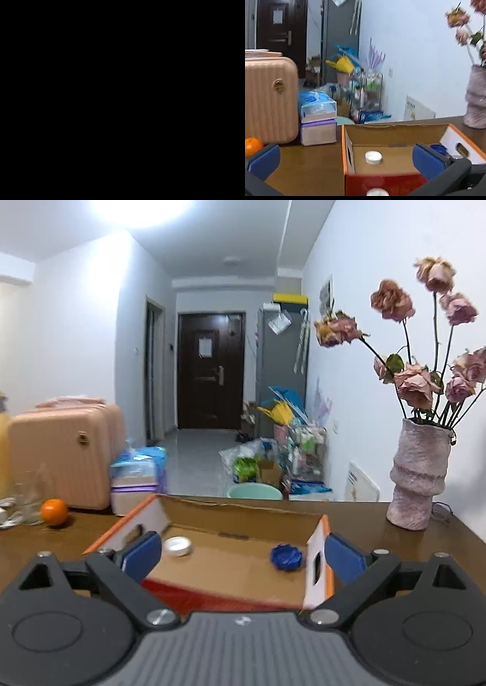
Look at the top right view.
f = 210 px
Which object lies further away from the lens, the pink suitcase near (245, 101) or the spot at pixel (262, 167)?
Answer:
the pink suitcase near (245, 101)
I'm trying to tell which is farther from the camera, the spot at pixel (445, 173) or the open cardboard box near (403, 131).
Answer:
the open cardboard box near (403, 131)
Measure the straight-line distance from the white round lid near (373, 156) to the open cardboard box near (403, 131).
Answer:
approx. 13.3 centimetres
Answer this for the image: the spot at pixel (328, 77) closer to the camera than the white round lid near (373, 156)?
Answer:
no
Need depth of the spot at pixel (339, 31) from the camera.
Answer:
approx. 301.1 centimetres
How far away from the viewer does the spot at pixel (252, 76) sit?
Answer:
approx. 45.6 centimetres
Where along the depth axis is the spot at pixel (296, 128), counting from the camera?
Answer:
approx. 54.1 centimetres
